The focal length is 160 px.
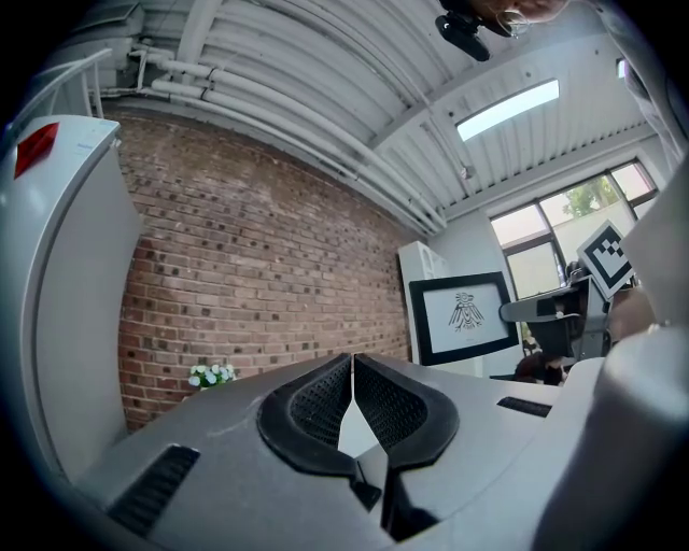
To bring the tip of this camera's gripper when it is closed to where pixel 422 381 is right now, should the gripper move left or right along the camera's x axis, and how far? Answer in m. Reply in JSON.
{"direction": "right", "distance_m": 0.028}

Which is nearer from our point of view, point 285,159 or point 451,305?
point 451,305

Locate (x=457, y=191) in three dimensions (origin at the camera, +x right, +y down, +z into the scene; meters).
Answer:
(1.693, -1.300, 2.089)

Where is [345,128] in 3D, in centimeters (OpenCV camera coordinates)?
(-2.3, -144.5, 129.3)

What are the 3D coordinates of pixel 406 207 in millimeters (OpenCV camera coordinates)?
(756, -870, 1942)

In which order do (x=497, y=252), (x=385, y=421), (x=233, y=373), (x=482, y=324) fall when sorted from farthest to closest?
(x=497, y=252) > (x=233, y=373) > (x=482, y=324) > (x=385, y=421)

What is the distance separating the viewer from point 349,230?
4.690ft

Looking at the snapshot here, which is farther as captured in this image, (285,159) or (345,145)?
(345,145)

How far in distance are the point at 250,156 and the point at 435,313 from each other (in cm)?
146.3

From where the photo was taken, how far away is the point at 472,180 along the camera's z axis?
183.8 centimetres

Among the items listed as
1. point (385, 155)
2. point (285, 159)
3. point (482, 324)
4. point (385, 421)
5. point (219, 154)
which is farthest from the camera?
point (385, 155)

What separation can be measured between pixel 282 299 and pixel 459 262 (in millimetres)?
2557

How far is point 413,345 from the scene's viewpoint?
149.3 cm

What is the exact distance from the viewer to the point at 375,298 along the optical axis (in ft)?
4.67

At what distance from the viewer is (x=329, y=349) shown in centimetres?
100.8

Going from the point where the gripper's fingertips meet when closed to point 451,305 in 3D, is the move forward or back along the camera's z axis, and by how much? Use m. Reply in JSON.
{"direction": "forward", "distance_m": 0.081}

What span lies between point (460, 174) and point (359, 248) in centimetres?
184.7

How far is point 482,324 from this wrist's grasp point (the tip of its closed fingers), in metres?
0.18

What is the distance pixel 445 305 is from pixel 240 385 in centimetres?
22.1

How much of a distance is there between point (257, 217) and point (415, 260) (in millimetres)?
1458

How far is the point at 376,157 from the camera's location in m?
1.28

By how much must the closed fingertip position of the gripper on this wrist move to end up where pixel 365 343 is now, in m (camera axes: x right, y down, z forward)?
(0.133, 0.486, 1.104)

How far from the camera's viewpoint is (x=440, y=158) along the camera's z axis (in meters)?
1.59

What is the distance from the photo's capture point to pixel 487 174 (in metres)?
1.71

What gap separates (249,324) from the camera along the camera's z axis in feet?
2.45

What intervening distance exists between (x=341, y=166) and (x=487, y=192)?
2337mm

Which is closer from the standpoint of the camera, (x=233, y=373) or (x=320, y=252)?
(x=233, y=373)
